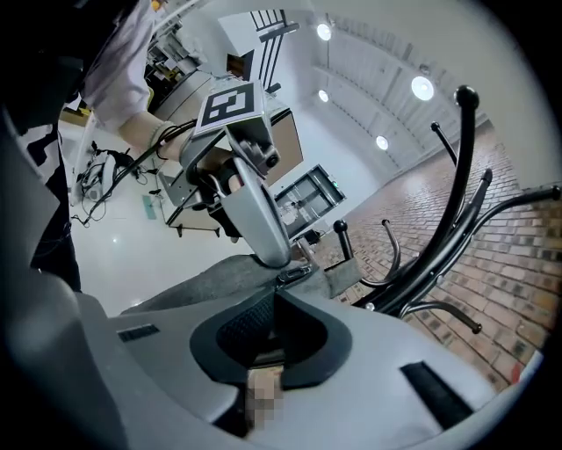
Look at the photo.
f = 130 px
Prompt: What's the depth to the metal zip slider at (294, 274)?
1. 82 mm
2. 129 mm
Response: 2.

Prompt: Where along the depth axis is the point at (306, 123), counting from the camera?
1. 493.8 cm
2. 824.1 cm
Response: 1.

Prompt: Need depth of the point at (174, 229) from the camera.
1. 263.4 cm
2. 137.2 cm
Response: 2.

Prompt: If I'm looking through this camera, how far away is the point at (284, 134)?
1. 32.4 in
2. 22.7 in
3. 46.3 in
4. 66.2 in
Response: 3.

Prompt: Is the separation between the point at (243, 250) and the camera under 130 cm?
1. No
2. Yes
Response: 1.

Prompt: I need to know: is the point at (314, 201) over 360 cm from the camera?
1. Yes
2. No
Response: 1.

